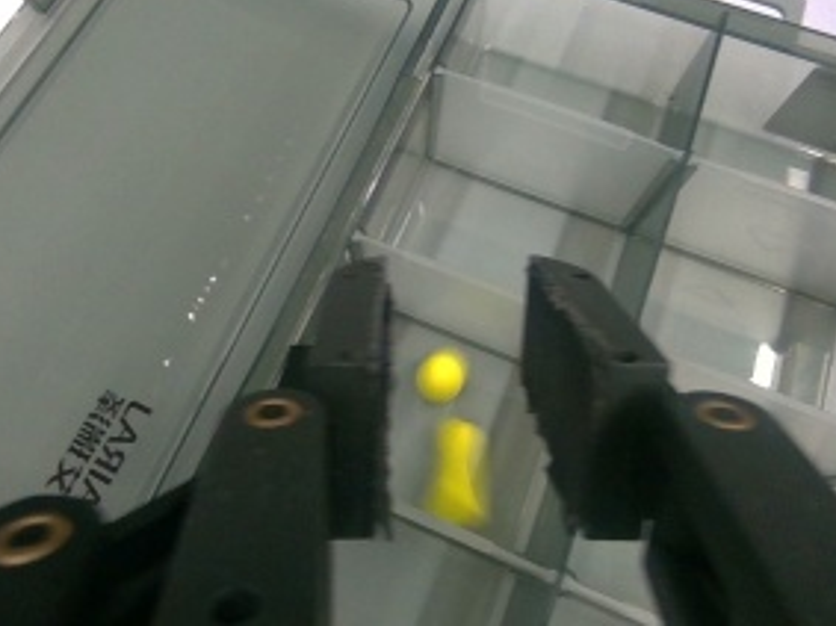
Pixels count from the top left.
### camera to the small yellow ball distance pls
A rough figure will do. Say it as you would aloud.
six inches

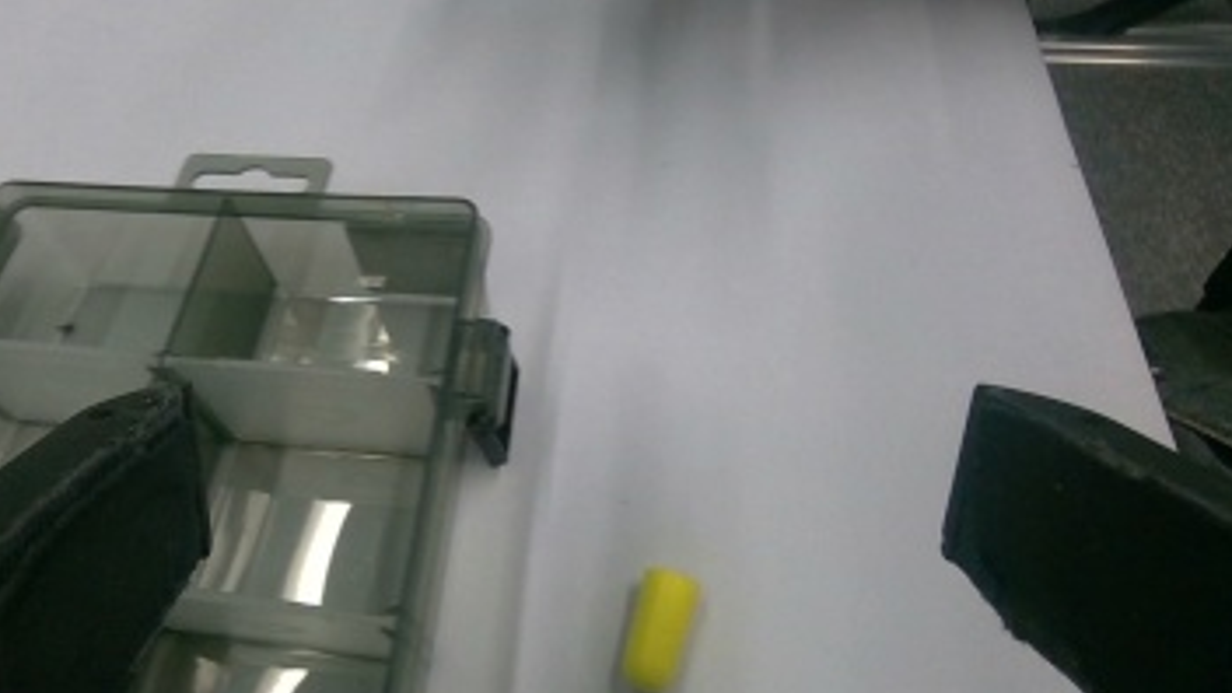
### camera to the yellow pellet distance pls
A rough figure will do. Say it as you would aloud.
six inches

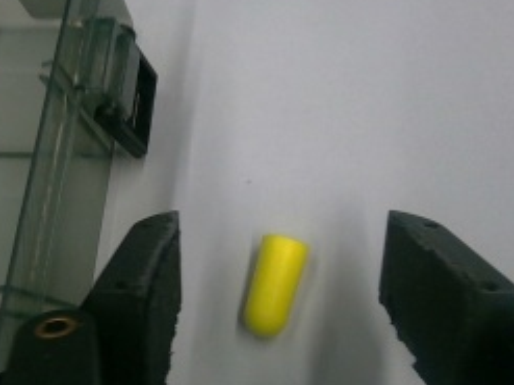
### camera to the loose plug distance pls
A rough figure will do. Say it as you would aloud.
four inches

